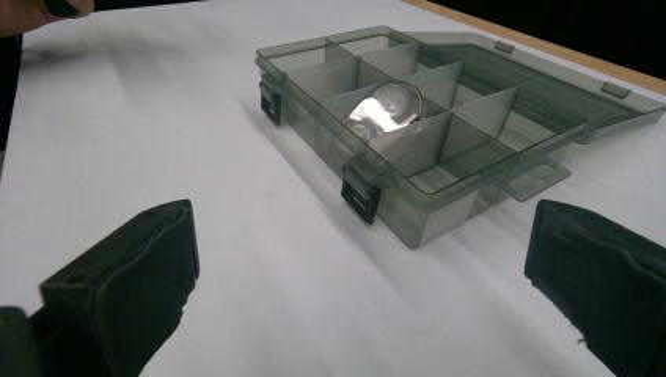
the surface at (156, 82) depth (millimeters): 320
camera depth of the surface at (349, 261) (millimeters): 172
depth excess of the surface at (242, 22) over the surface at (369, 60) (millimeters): 184
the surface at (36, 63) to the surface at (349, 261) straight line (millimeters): 394
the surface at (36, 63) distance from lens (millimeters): 348
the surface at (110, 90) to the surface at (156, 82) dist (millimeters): 39
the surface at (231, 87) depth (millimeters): 313
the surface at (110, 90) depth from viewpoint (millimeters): 306
